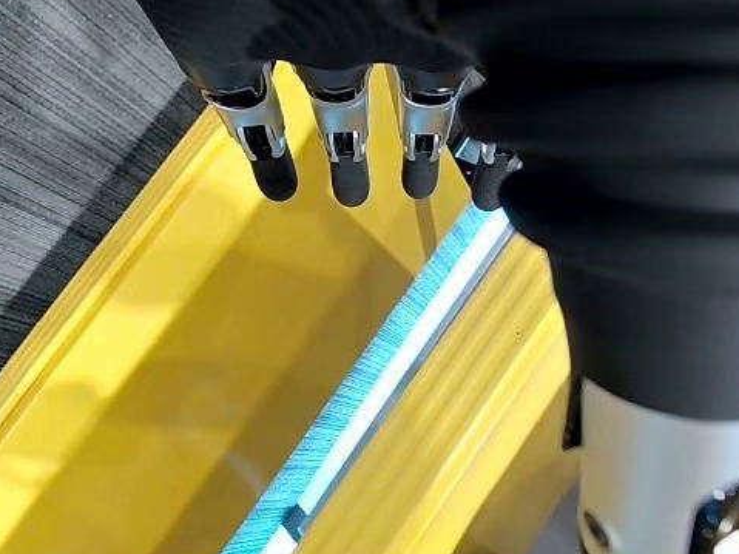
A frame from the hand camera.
Operator: How much distance separates the camera from point (x=284, y=36)?
Robot: I'd say 3.4 inches.
Operator: How much distance separates the camera from point (x=167, y=142)?
Robot: I'd say 23.1 inches.
Operator: How much distance separates the camera from point (x=380, y=33)?
Robot: I'd say 3.1 inches.
Operator: How much distance separates the camera from point (x=369, y=500)?
Robot: I'd say 8.1 inches.
Operator: How much distance separates the camera from point (x=437, y=479)?
Robot: I'd say 7.8 inches.
Operator: How much distance separates the camera from point (x=8, y=114)?
Robot: I'd say 18.6 inches.
Operator: please estimate depth for point (x=13, y=256)
Robot: Maybe 20.4 inches.
